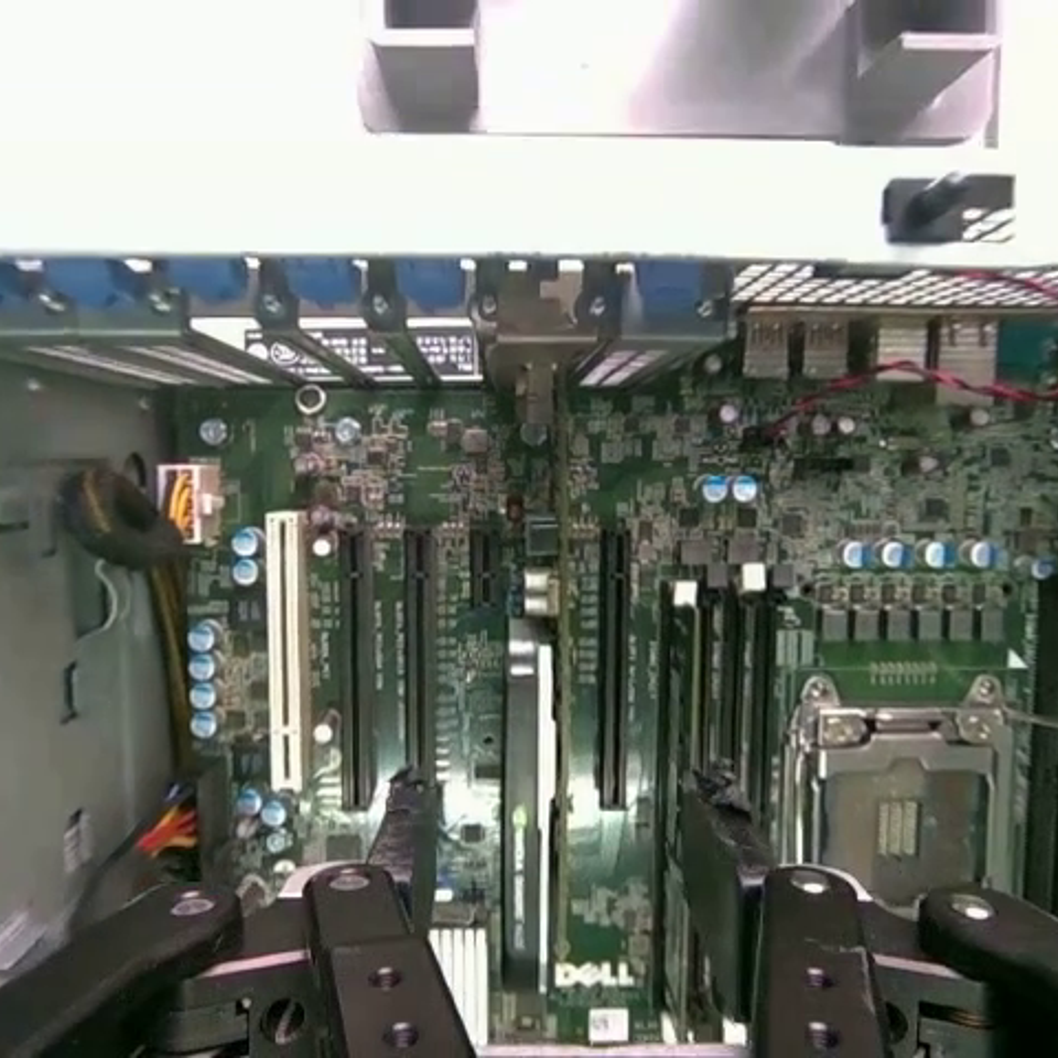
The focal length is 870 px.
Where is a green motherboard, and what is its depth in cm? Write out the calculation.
Pixel: (441, 523)
Opposite edges: (194, 726), (1037, 672)
Apparent size = √((1037 - 194)² + (726 - 672)²) = 845 px
Actual size ≈ 27.2 cm
Distance from the camera = focal length · actual size / apparent size = 870 · 27.2 / 845 = 28.0 cm
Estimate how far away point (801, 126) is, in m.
0.283
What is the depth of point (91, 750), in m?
0.228
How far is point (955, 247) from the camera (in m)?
0.125
